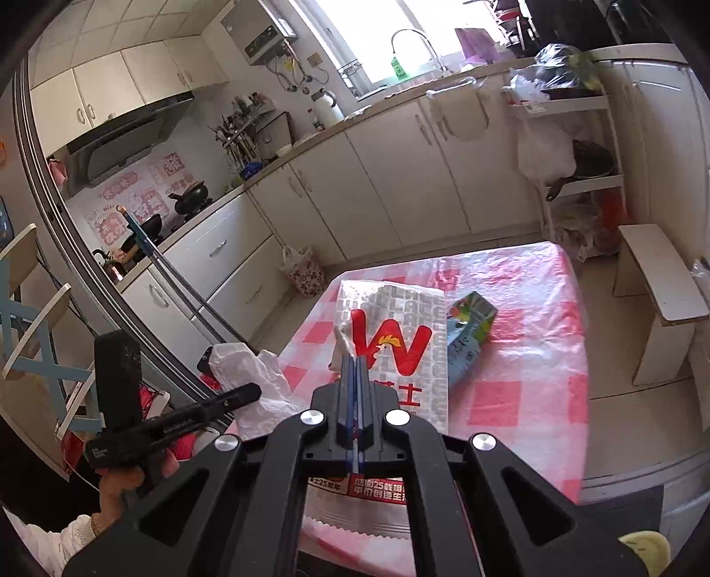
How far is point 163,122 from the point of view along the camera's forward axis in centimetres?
118.1

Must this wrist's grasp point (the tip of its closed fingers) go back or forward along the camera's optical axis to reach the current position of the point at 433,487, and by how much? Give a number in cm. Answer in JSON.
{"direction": "back", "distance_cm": 7.8}

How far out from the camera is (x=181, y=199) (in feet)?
4.46

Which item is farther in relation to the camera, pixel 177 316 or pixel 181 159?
pixel 181 159

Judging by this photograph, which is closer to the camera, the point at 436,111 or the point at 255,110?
the point at 436,111

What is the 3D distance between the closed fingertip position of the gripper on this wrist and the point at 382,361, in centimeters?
1.6

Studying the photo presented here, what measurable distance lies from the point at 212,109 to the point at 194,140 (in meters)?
0.30

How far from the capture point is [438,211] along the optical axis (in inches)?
47.15

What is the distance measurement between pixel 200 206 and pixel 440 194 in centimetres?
139.5

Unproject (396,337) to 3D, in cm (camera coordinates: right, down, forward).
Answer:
(2.2, 2.2, 14.4)

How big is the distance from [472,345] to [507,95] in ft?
2.86

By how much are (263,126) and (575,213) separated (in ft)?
6.51

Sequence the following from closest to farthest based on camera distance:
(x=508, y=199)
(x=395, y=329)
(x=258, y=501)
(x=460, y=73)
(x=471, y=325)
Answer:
(x=258, y=501) < (x=395, y=329) < (x=471, y=325) < (x=460, y=73) < (x=508, y=199)

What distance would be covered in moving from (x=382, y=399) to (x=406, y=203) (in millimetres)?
1264

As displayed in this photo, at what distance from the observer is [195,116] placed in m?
1.62

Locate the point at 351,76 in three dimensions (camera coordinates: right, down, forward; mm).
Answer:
(-24, -1423, 1339)

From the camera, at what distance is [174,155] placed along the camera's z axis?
5.089 feet

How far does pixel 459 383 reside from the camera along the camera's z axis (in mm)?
299

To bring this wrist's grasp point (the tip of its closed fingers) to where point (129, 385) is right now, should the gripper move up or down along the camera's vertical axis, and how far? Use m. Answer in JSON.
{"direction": "down", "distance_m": 0.031}

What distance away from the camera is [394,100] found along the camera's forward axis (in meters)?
0.90

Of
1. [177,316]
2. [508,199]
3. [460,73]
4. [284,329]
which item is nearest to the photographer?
[460,73]

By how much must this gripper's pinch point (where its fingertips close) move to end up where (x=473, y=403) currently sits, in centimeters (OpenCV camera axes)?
(13.2, 8.3, 14.0)

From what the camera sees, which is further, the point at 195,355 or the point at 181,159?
the point at 181,159

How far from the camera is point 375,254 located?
1.53m

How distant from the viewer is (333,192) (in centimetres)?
134.5

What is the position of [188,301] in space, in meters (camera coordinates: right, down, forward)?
(-0.556, 0.014, 0.790)

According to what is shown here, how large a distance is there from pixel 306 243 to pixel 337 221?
29.4 centimetres
